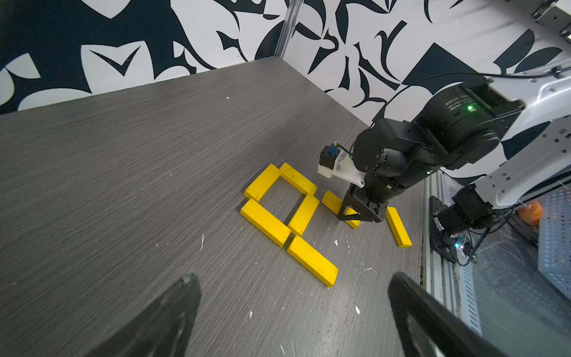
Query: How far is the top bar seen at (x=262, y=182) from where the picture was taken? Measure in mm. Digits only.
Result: 383
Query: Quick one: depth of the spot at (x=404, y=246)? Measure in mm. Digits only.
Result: 442
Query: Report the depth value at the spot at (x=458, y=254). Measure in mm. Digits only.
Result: 503
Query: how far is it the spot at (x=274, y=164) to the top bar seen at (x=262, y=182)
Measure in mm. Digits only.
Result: 76
